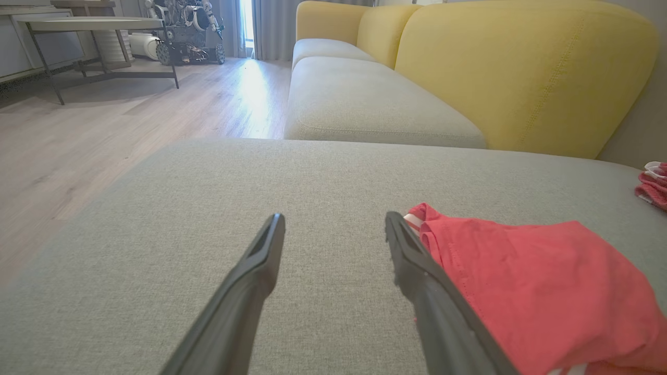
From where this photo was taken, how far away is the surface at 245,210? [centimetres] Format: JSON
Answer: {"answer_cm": 28.9}
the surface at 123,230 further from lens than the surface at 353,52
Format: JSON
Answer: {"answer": false}
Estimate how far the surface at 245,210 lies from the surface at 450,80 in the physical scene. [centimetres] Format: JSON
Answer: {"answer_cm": 97.3}
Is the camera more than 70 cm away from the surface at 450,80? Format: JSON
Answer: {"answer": true}
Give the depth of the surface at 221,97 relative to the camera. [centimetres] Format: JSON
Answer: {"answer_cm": 186.0}
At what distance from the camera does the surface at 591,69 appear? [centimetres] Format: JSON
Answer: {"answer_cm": 55.6}
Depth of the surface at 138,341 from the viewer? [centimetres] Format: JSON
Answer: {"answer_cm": 17.6}
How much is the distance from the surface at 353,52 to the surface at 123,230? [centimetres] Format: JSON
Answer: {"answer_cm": 192.5}
